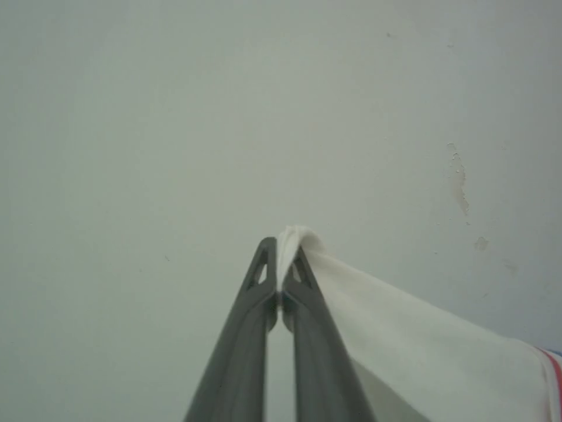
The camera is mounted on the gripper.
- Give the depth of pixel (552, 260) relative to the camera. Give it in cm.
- The camera is 33.8cm from pixel (552, 260).
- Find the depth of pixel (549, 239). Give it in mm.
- Depth: 340mm.
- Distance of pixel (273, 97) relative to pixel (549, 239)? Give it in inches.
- Approximately 15.1in.
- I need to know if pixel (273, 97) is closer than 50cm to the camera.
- Yes
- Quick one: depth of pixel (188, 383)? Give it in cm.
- Estimated at 33.2cm.
